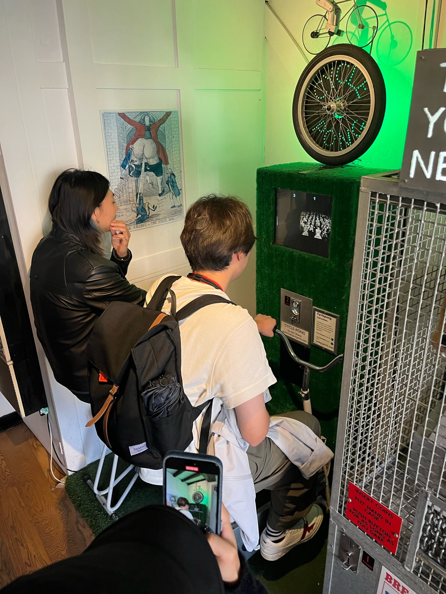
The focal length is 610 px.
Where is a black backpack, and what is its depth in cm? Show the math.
Location: (144, 379)
Endpoints: (144, 467), (160, 283)
Span in pixels = √((160 - 144)² + (467 - 283)²) = 185 px
Physical span ≈ 44.6 cm
Distance = focal length × physical span / span in pixels = 610 × 44.6 / 185 = 147.1 cm
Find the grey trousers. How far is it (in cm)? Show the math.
Location: (283, 478)
Endpoints: (282, 415), (284, 529)
Span in pixels = √((284 - 282)² + (529 - 415)²) = 114 px
Physical span ≈ 34.3 cm
Distance = focal length × physical span / span in pixels = 610 × 34.3 / 114 = 183.5 cm
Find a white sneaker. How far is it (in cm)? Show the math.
Location: (292, 535)
Endpoints: (261, 556), (323, 514)
Span in pixels = √((323 - 261)² + (556 - 514)²) = 75 px
Physical span ≈ 23.4 cm
Distance = focal length × physical span / span in pixels = 610 × 23.4 / 75 = 190.3 cm
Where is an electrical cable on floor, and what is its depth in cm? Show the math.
Location: (53, 449)
Endpoints: (44, 408), (61, 485)
Span in pixels = √((61 - 44)² + (485 - 408)²) = 79 px
Physical span ≈ 29.8 cm
Distance = focal length × physical span / span in pixels = 610 × 29.8 / 79 = 230.1 cm
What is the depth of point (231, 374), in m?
1.432
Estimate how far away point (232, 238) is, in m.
1.569
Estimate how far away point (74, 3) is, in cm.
188.8
